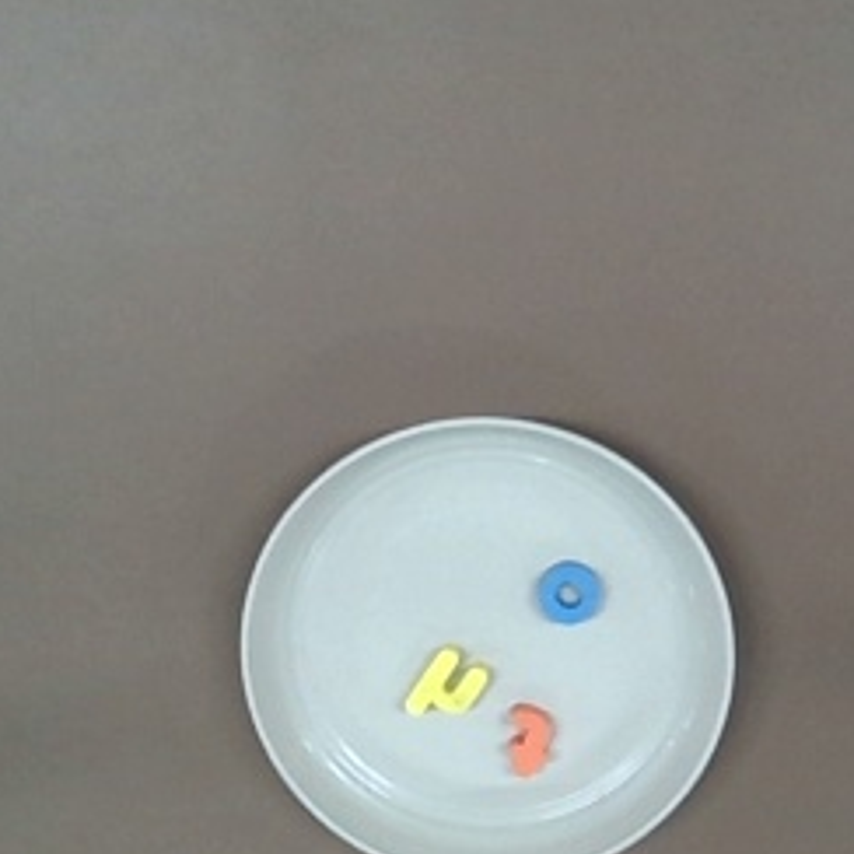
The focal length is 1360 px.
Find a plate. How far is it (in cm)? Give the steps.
Pixel: (484, 621)
Edges: (243, 651), (733, 651)
Apparent size = 733 - 243 = 490 px
Actual size ≈ 19.8 cm
Depth = focal length × actual size / apparent size = 1360 × 19.8 / 490 = 55.0 cm
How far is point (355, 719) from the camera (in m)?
0.571
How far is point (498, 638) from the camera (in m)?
0.562
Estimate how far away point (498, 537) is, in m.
0.553
